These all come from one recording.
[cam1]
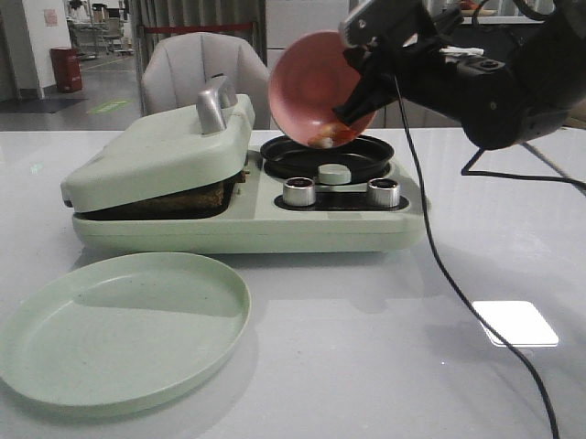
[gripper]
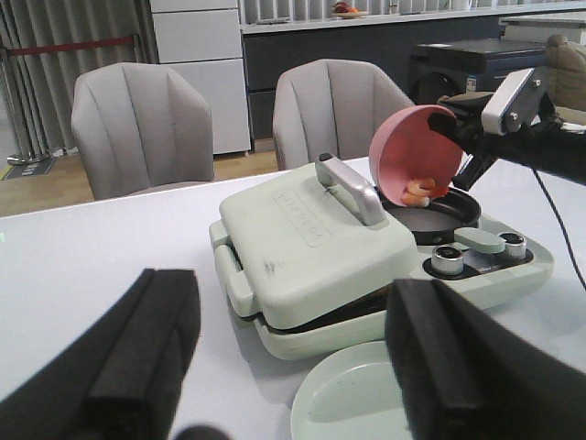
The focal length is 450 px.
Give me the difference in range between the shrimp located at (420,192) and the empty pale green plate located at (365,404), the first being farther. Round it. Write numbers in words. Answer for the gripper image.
Nineteen centimetres
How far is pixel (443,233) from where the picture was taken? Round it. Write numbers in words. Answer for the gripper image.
Fifty-five centimetres
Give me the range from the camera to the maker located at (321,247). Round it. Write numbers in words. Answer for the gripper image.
Forty-five centimetres
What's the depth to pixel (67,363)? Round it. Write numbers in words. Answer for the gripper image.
Seven centimetres
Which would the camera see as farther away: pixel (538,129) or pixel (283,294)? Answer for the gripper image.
Pixel (538,129)
